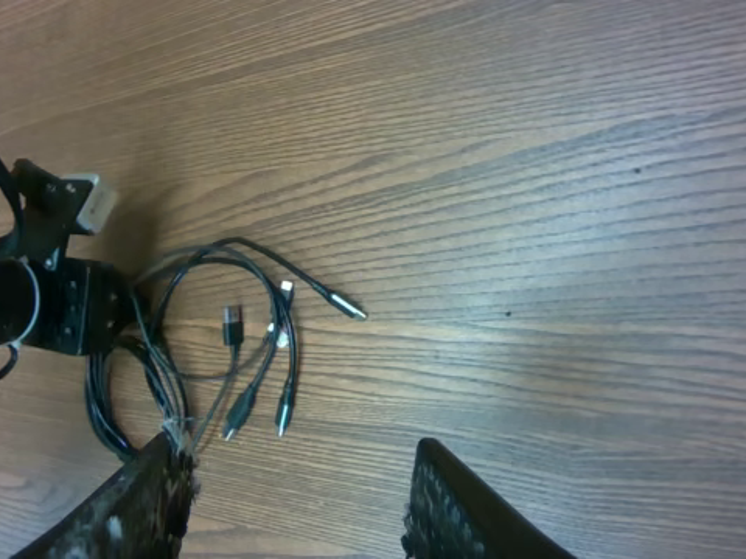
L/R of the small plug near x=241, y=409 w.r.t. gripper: left
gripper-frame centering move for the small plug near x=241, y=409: 0.05 m left, then 0.19 m down
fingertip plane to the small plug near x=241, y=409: 0.25 m
